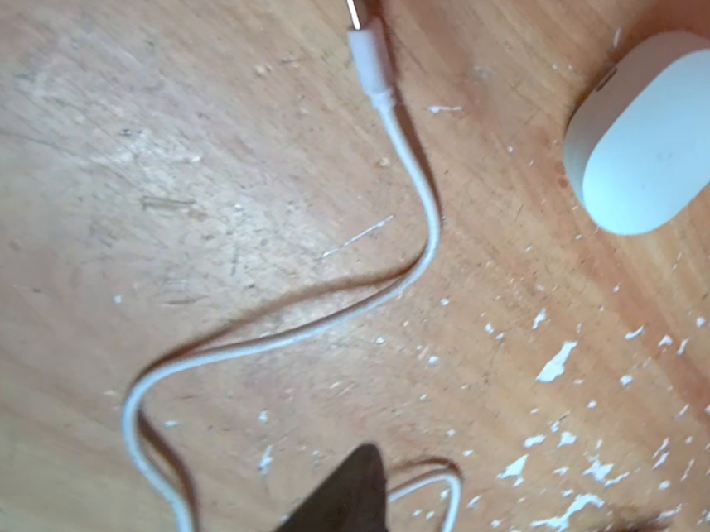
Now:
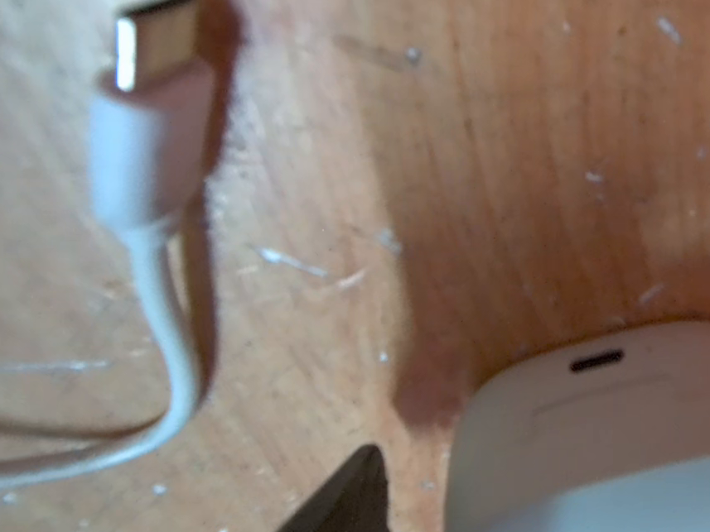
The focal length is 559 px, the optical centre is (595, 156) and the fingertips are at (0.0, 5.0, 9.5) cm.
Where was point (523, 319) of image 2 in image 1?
[563, 88]
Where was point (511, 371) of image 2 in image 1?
[573, 118]
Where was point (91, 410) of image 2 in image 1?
[395, 253]
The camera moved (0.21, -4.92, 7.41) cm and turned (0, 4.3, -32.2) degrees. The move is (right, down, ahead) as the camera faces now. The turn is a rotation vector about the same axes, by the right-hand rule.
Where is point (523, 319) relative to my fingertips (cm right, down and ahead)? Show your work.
Same point in image 1: (563, 88)
Lens distortion: small
Without the rotation = (563, 88) rotated by (0, -4.3, 32.2) degrees = (564, 70)
Disparity in y = 70 - 319 = -249 px
Pixels from centre = 70 - 156 = -86 px
Depth = (focal length * move down - pixels from centre * move ahead) / disparity = (559 * (-4.92) - (-86) * 7.41) / (-249) = (-2750.28 - (-637.26)) / (-249) = -2113.02 / (-249) = 8.5 cm
Right of the camera: about -1.1 cm
Down from the camera: about 2.3 cm
From the fingertips = (right, down, depth) - fingertips = (-1.1, 2.3, 8.5) - (0.0, 5.0, 9.5) = (-1.1, -2.7, -1.0) cm
Between the fingers? no
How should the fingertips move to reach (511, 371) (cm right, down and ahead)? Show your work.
Same point in image 1: (573, 118)
Lens distortion: small
Without the rotation = (573, 118) rotated by (0, -4.3, 32.2) degrees = (557, 100)
Disparity in y = 100 - 371 = -271 px
Pixels from centre = 100 - 156 = -56 px
Depth = (focal length * move down - pixels from centre * move ahead) / disparity = (559 * (-4.92) - (-56) * 7.41) / (-271) = (-2750.28 - (-414.96)) / (-271) = -2335.32 / (-271) = 8.6 cm
Right of the camera: about -1.3 cm
Down from the camera: about 3.1 cm
From the fingertips = (right, down, depth) - fingertips = (-1.3, 3.1, 8.6) - (0.0, 5.0, 9.5) = (-1.3, -1.9, -0.9) cm
Between the fingers? no
